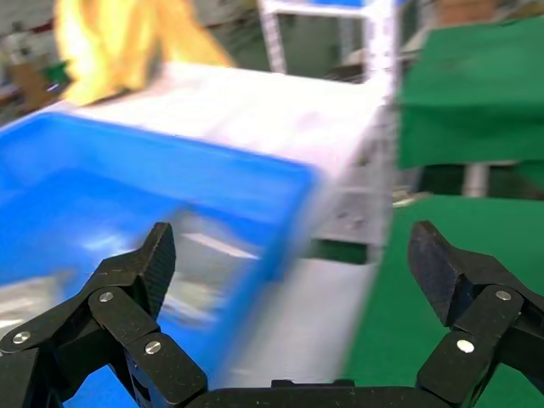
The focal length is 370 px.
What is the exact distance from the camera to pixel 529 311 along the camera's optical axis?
0.104 m

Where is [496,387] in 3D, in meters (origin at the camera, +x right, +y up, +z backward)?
(0.276, -0.226, -0.454)

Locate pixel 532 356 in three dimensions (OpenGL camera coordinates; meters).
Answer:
(0.070, -0.041, -0.100)

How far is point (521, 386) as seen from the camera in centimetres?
45.0

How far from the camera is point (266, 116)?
0.579m

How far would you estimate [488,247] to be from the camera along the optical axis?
0.640 meters

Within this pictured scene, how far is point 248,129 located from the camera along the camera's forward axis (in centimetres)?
55.8

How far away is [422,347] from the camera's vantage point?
570 mm

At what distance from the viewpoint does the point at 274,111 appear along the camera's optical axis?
23.00 inches

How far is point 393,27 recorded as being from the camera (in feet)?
2.060

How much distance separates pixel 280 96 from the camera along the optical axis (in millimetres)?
617
